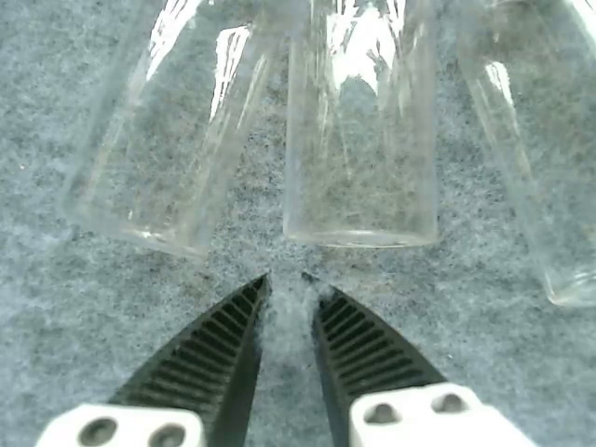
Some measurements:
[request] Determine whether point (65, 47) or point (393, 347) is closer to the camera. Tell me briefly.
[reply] Going with point (393, 347).
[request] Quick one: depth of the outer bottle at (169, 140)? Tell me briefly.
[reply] Looks like 139 mm.
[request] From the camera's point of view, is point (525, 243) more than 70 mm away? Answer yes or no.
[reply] yes
